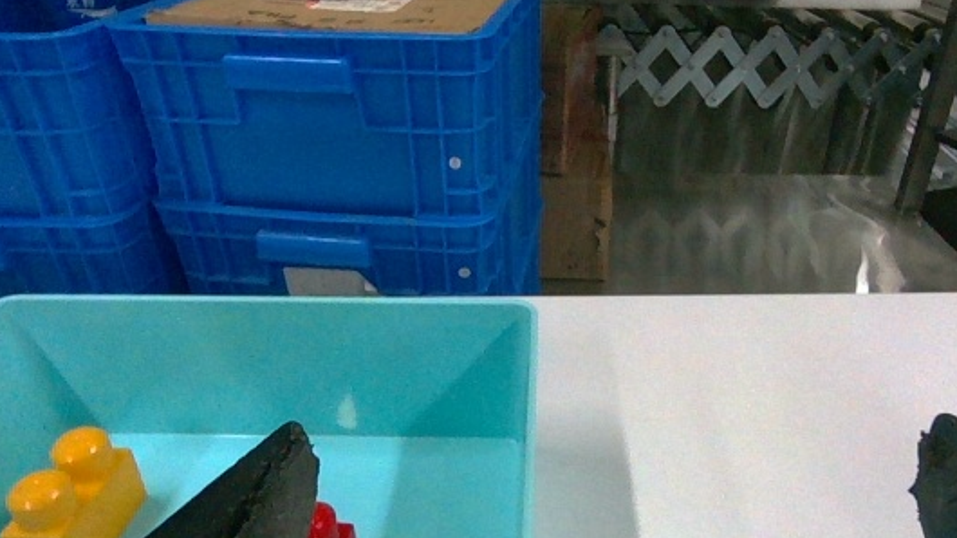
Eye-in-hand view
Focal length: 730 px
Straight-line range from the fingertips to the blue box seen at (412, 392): 14.0 in.
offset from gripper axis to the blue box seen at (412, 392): 3.7 in to the left / 8.4 in down.
